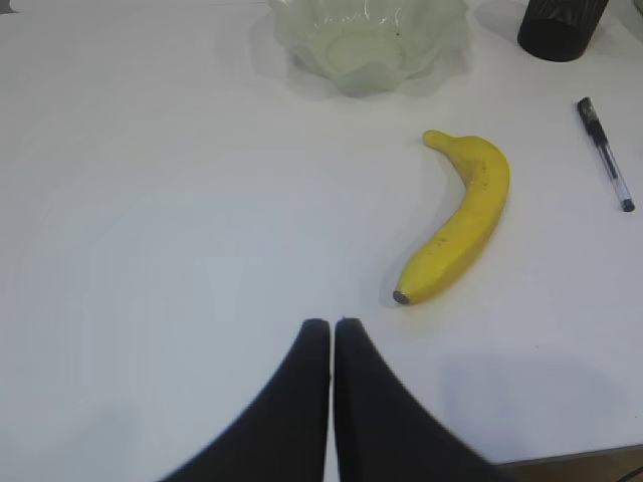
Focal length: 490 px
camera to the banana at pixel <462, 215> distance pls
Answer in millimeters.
Depth: 388 millimeters.
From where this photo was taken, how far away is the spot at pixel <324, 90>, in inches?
Around 21.0 inches.
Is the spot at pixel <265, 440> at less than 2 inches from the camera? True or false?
False
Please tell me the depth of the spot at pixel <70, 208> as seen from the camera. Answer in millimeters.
I'd estimate 430 millimeters.
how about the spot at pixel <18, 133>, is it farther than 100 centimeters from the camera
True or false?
False
